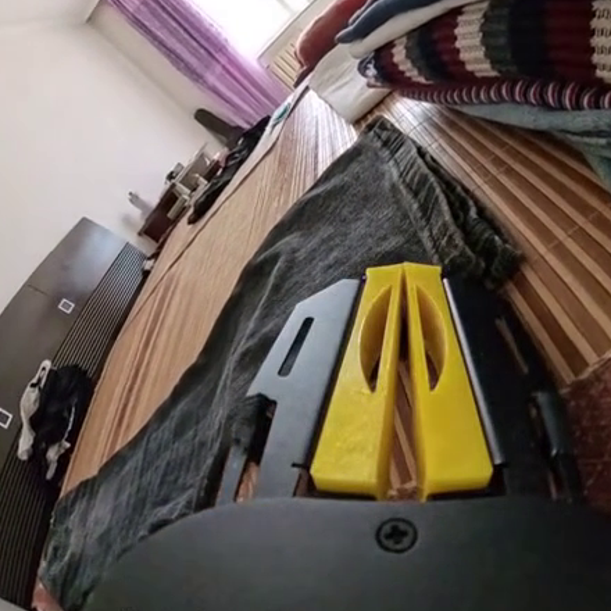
(1) I want the one farther from the camera, the spot at pixel 71,72 or the spot at pixel 136,379.
Solution: The spot at pixel 71,72
(2) Work out how far the spot at pixel 204,256 is from the camera's viewpoint. (Unit: m)
Solution: 1.15 m
(3) I'd like the distance from the camera to the spot at pixel 124,185. (Unit: m)
Solution: 3.74 m
(4) What's the distance to the spot at pixel 320,0 from the camera position? (Unit: m)
Solution: 3.88 m
(5) Which of the spot at pixel 74,235 and the spot at pixel 109,158 is at the greater distance from the camera?
Solution: The spot at pixel 109,158
(6) Roughly how far is the spot at pixel 204,256 from the spot at pixel 71,72 in the actual scene? (Unit: m)
Solution: 4.54 m
(7) Please determine how far apart the spot at pixel 320,0 and the spot at pixel 136,379 are. (Unit: m)
Solution: 4.81 m
(8) How far apart, point to point, are the spot at pixel 109,158 and the spot at pixel 74,235? (Unit: m)
Solution: 1.17 m
